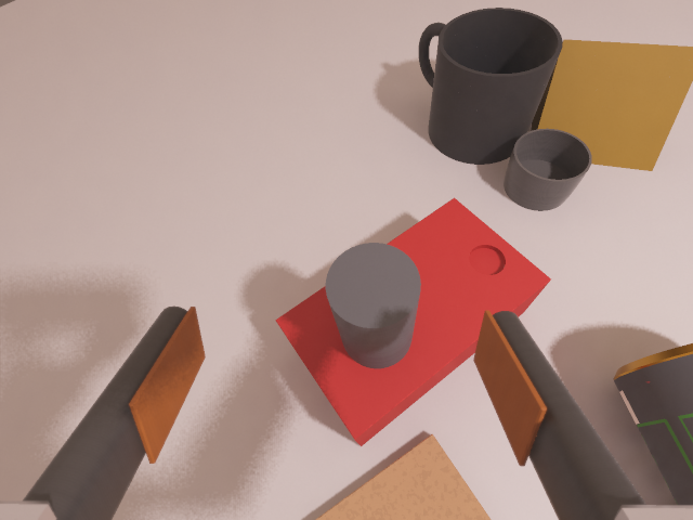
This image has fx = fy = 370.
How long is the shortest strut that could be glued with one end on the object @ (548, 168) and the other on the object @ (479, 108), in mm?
10
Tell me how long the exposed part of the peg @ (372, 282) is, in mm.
63
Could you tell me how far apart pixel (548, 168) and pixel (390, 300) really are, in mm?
241
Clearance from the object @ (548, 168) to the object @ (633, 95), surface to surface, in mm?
8
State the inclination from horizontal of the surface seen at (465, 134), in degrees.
90
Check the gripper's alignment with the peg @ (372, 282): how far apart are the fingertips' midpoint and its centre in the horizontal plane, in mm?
35
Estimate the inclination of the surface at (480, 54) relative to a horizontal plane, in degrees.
90
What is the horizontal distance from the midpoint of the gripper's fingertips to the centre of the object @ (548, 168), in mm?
227
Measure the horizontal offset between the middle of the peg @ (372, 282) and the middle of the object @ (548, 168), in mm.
196
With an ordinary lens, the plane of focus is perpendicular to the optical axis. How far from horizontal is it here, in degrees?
30
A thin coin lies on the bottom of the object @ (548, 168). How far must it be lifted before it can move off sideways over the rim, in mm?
30
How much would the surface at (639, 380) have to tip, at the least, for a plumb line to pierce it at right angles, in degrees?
77
